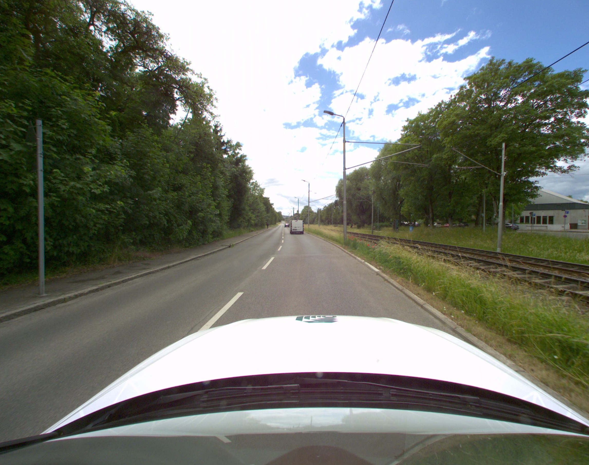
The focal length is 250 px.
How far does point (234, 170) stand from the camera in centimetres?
2889

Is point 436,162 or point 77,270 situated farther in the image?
point 436,162

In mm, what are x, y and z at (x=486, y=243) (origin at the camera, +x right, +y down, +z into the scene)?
(15120, 885, 18534)

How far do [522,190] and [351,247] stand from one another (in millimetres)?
18284

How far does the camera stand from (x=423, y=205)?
108 feet

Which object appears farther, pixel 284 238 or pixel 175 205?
pixel 284 238

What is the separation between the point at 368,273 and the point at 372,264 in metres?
1.25

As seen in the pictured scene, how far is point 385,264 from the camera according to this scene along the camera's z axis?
8.40 meters

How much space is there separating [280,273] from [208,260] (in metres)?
4.64

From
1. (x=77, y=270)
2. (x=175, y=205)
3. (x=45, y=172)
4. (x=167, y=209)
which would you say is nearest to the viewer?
(x=45, y=172)

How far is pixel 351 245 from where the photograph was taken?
14462 mm

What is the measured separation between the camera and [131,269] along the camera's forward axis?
8644mm

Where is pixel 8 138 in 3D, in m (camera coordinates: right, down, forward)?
(-6.08, -2.00, 5.72)

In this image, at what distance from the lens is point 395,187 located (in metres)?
46.7

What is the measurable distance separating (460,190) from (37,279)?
111 feet

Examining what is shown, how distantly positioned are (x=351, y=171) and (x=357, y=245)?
2415 inches

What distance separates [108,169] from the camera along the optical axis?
29.3 ft

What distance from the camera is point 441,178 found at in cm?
2907

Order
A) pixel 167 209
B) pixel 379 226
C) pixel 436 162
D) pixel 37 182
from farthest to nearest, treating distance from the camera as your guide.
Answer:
pixel 379 226
pixel 436 162
pixel 167 209
pixel 37 182

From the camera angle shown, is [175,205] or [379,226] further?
[379,226]

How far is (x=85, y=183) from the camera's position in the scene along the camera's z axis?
7.11 meters

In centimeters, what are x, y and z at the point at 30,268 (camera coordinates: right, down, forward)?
(-708, 93, 733)

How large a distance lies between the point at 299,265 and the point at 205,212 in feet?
30.4
